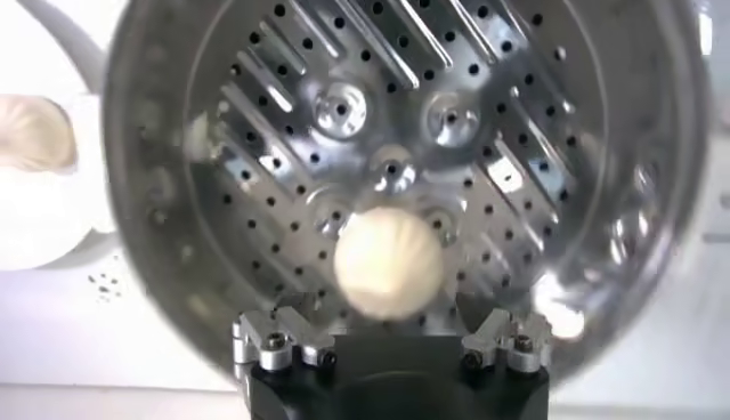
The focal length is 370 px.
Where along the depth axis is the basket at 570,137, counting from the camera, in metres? 0.246 m
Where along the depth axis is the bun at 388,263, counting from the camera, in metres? 0.231 m
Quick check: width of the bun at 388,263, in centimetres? 7.3 cm
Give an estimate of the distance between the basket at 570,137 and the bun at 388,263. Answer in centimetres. 14.7 cm
